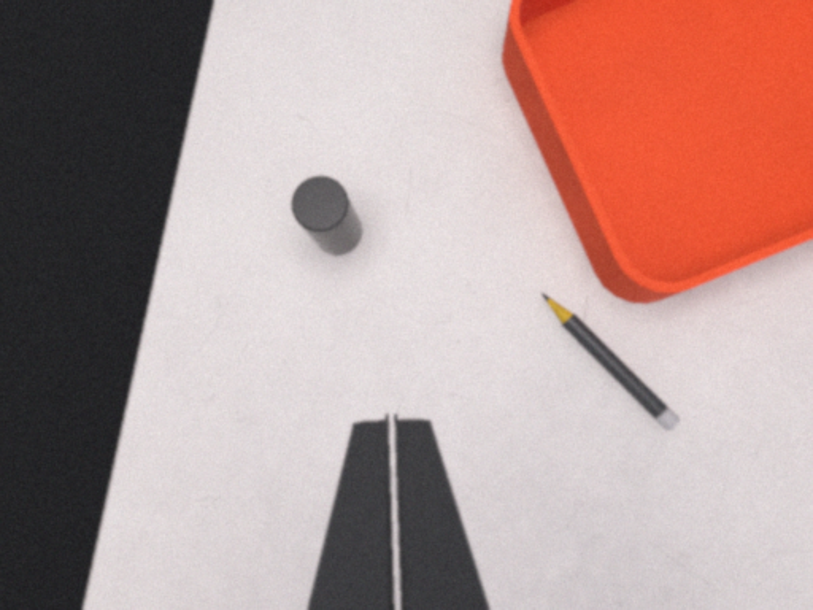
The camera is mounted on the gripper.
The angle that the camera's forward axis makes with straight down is 7 deg.
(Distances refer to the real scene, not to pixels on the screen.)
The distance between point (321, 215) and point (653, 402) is 0.188 meters.
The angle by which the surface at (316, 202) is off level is 0 deg.
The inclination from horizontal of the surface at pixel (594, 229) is 89 deg.
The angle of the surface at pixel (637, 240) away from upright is 90 deg.
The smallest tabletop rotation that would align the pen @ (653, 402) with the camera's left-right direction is 46 deg.
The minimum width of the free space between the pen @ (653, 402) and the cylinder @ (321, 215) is 0.100 meters.
